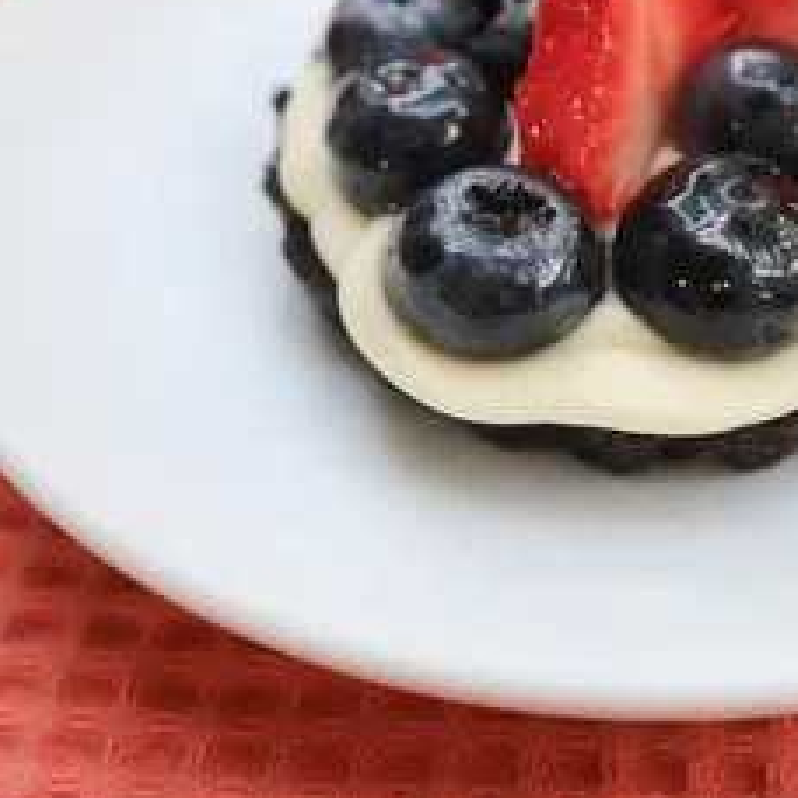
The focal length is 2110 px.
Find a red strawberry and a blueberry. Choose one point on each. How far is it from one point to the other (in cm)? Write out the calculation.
Red strawberry: at (614, 36), depth ≈ 19.7 cm
Blueberry: at (495, 264), depth ≈ 18.2 cm
Offset across the image ≈ 2.4 cm
Depth offset = 19.7 - 18.2 = 1.5 cm
Straight-line distance = √(offset across the image² + depth offset²) = √(2.4² + 1.5²) = 2.8 cm
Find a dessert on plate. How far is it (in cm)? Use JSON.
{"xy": [666, 152], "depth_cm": 20.9}
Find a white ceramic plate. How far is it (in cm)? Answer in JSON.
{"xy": [568, 558], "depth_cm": 18.0}
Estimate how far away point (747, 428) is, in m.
0.190
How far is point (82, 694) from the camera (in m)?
0.177
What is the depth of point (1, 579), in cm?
18.6
